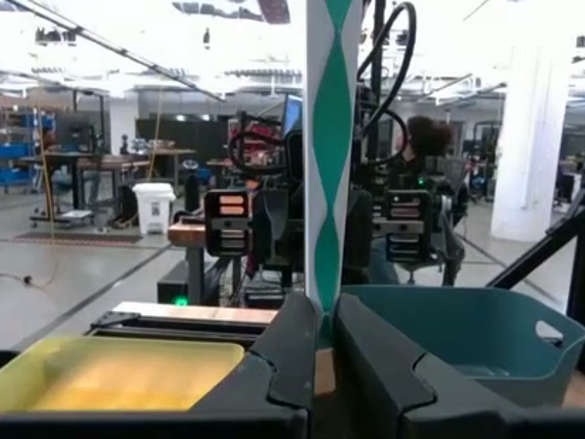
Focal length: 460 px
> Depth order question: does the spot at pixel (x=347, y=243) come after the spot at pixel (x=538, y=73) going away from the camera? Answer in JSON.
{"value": false}
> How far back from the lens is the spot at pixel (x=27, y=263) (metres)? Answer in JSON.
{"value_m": 4.19}
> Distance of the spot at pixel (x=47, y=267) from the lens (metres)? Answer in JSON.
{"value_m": 4.12}
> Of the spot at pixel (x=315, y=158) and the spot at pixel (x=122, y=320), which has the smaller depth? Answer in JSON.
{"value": "spot at pixel (x=315, y=158)"}
